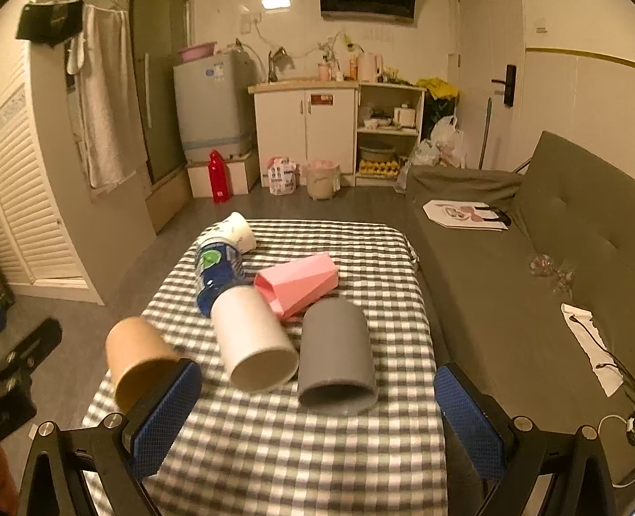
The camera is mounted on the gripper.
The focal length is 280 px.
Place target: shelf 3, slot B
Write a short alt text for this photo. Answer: Open gripper above cups on a checkered tablecloth
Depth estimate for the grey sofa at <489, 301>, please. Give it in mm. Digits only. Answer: 623
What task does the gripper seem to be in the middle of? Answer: It seems to be getting ready to pick up or sort cups lying on a table.
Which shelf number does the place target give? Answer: Shelf 3
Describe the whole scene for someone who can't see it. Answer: A gripper with two blue-padded fingers is held open over a table with a checkered cloth, where several cups of different colours lie on their sides. A long grey sofa runs along the right, and a white cabinet and a small washing machine stand against the far wall.
